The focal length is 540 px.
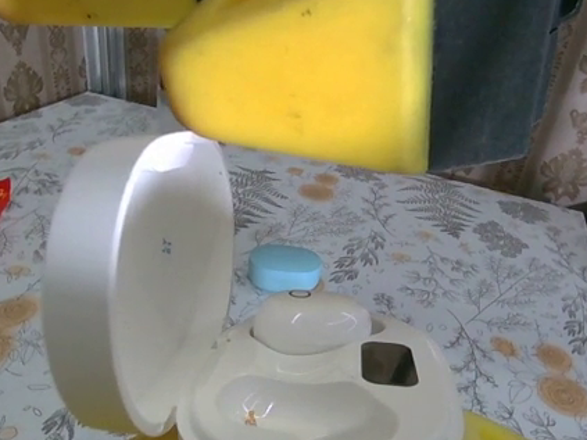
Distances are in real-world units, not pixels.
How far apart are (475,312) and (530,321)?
4.8 centimetres

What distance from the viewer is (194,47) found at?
7.3 cm

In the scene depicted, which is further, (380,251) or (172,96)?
(380,251)

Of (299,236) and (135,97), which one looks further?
(135,97)

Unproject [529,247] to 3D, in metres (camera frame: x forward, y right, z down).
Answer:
(0.551, 0.246, 0.029)

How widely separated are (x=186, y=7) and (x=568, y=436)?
33.8 cm

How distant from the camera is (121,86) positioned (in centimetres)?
85.2

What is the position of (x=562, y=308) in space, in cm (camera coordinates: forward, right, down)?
(46.3, 23.8, 7.8)

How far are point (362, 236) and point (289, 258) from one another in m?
0.121

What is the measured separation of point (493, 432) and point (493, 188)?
701 mm

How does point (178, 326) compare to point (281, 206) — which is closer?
point (178, 326)

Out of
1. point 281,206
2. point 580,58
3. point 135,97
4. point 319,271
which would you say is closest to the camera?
point 319,271

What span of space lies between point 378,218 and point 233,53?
0.507m

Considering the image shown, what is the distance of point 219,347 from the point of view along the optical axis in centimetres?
8.1

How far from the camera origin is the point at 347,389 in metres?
0.072

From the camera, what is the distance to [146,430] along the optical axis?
6.6cm

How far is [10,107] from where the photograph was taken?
0.708 metres

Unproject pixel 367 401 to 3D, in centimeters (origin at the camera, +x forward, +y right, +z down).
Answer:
(7.0, 1.0, 2.4)

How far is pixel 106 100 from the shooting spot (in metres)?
0.793

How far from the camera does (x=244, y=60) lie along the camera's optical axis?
7.3cm

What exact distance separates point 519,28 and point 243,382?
0.065 meters

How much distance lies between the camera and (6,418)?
306mm

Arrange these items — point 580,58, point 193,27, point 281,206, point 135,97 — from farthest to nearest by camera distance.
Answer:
1. point 135,97
2. point 580,58
3. point 281,206
4. point 193,27
